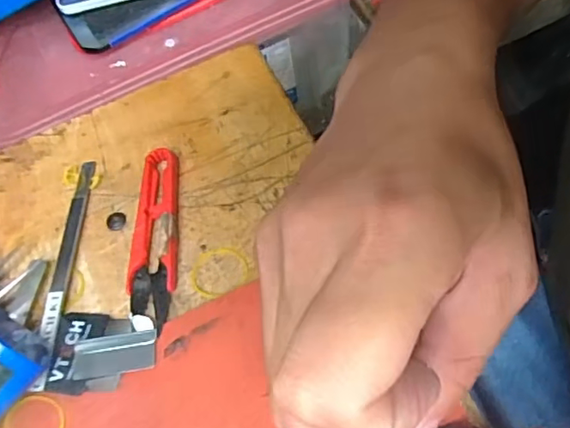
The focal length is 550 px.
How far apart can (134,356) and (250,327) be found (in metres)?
0.056

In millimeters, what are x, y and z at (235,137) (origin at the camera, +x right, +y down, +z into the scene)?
(-28, -44, 317)

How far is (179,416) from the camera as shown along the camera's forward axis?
9.69 inches

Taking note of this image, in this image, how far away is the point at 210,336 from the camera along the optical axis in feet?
0.856

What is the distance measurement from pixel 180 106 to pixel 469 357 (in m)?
0.235

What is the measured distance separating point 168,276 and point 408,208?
0.552 ft

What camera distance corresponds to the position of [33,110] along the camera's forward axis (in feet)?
1.264

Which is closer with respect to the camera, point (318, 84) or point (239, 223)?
point (239, 223)

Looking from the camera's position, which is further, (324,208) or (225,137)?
(225,137)

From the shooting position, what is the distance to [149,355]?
258mm

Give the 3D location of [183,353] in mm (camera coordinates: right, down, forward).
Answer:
(-48, 65, 258)

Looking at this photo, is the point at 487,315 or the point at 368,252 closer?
the point at 368,252

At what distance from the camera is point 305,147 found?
31.0 cm

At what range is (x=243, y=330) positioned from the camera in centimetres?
26.1

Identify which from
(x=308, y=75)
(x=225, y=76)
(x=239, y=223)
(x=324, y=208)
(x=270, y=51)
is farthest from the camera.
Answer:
(x=308, y=75)

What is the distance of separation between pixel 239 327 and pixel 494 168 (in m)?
0.146

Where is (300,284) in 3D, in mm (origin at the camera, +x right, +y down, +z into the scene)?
(4, 19, 144)

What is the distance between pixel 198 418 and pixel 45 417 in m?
0.070

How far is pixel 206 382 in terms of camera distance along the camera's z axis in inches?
9.92

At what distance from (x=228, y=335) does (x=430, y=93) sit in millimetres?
147

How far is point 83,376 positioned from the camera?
0.255 m

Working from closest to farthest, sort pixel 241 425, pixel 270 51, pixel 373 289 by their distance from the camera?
pixel 373 289, pixel 241 425, pixel 270 51

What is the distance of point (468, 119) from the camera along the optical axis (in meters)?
0.168
